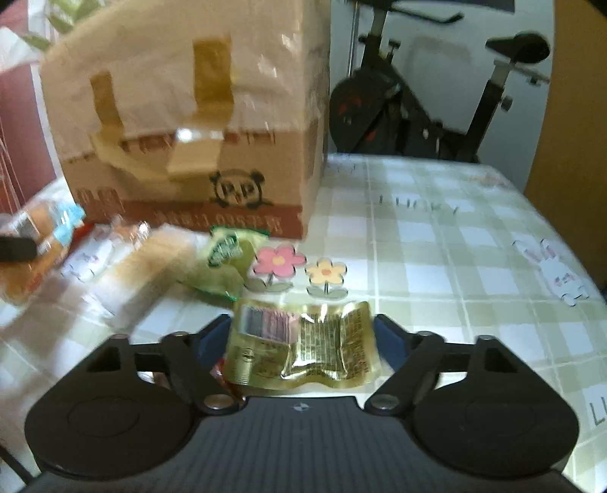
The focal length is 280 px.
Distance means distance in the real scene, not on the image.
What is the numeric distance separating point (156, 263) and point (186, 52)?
0.510 ft

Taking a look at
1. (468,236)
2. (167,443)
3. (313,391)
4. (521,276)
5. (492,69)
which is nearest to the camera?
(167,443)

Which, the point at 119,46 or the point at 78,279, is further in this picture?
the point at 78,279

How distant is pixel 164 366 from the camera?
0.08m

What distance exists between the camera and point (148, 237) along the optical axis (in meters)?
0.22

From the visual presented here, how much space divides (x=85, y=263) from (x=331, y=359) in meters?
0.26

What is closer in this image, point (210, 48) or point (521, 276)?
point (210, 48)

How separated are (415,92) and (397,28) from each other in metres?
0.36

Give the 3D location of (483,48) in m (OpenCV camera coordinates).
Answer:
(0.747, -0.830, 0.754)

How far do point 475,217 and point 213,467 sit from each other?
0.31 metres

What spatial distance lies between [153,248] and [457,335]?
0.768 feet

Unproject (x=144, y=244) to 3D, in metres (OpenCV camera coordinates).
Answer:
(-0.133, -0.005, 0.215)

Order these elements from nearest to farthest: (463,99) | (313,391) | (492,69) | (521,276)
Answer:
(313,391) < (521,276) < (492,69) < (463,99)

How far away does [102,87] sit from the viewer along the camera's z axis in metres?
0.16

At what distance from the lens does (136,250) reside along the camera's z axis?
0.21 meters

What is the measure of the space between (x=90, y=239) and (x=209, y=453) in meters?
0.32

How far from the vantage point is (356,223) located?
0.26m

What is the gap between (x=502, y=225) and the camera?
0.25m

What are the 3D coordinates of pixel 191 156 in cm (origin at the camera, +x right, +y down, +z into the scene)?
(-6.2, -5.3, 14.5)

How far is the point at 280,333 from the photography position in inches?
5.14

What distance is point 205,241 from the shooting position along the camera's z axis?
0.23 metres

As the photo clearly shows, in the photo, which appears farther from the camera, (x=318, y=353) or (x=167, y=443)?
(x=318, y=353)

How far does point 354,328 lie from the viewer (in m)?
0.13
